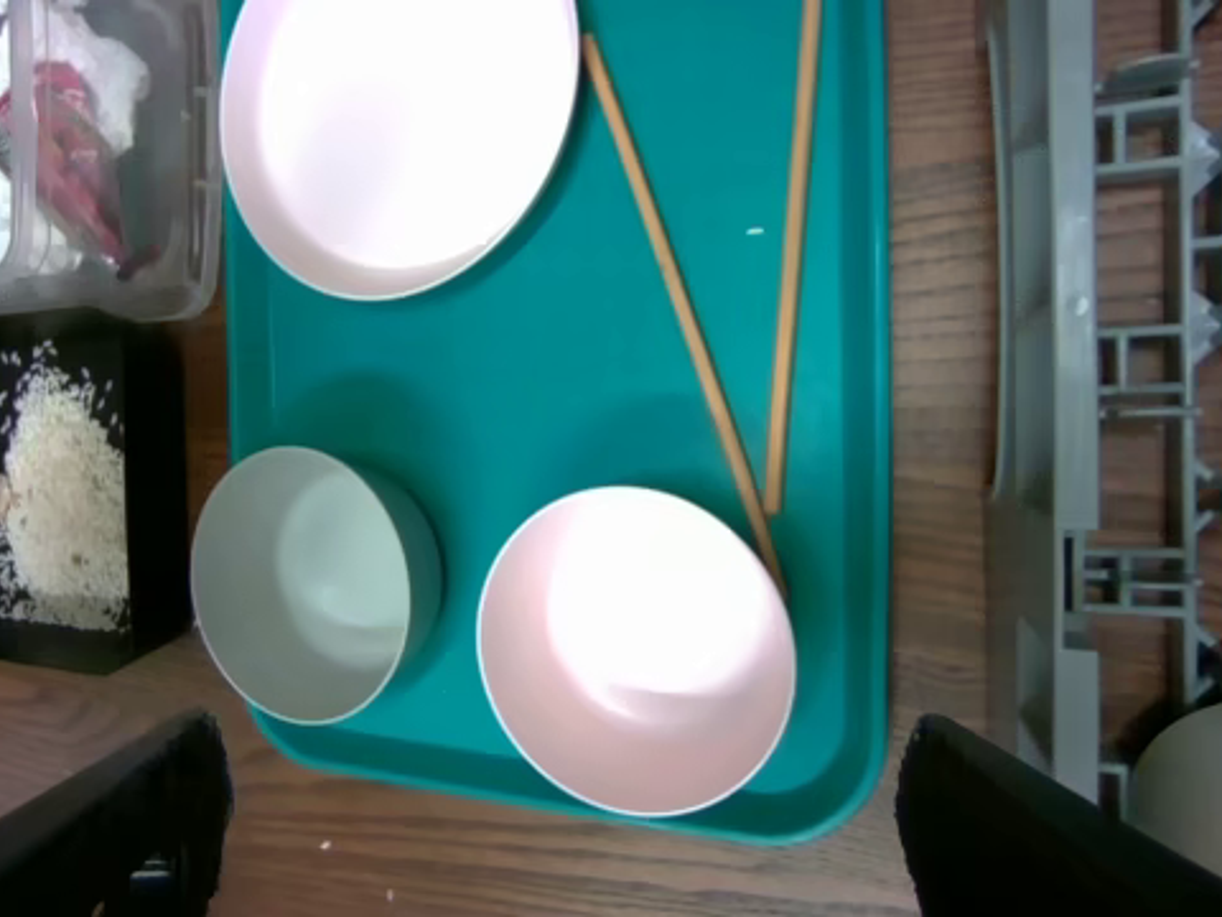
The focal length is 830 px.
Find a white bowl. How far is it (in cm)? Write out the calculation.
Pixel: (316, 574)
Edges: (208, 500), (401, 658)
Apparent size = √((401 − 208)² + (658 − 500)²) = 249 px
True size ≈ 11.3 cm
Distance = focal length × true size ÷ apparent size = 830 × 11.3 ÷ 249 = 37.7 cm
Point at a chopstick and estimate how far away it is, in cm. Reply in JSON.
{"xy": [594, 52], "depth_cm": 33.7}
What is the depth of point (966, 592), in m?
0.30
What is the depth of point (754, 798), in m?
0.33
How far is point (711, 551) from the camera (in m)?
0.32
